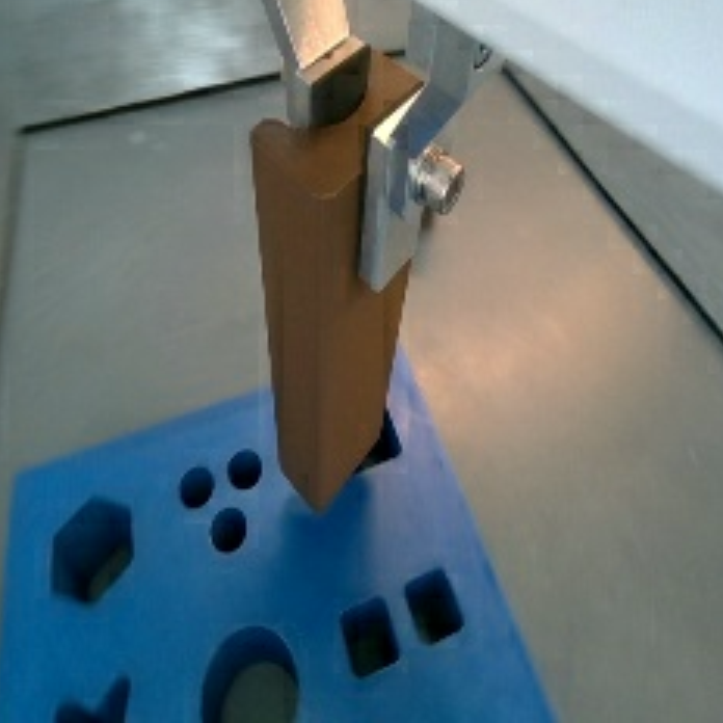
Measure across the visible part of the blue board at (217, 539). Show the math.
Actual size: about 23.7 cm
Edges: (10, 539), (478, 539)
Size in the image = 478 - 10 = 468 px
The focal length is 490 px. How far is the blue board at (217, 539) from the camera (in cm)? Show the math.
Depth = focal length * actual size / size in the image = 490 * 23.7 / 468 = 24.8 cm
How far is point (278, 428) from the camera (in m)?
0.216
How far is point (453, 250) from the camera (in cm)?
42.4
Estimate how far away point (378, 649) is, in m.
0.254
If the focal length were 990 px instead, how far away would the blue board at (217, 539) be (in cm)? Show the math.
Depth = focal length * actual size / size in the image = 990 * 23.7 / 468 = 50.1 cm
